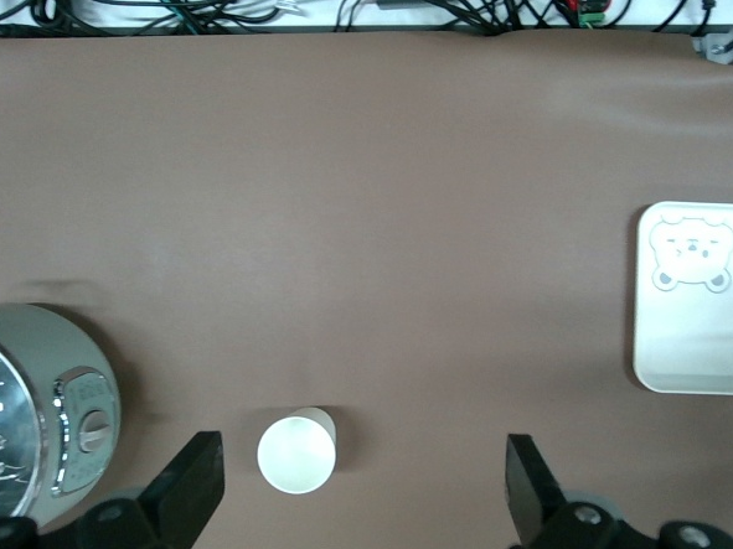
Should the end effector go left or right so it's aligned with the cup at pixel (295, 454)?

left

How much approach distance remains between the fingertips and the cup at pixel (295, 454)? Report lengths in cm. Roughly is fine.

30

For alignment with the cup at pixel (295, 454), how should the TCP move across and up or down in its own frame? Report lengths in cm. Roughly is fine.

9 left, then 14 down

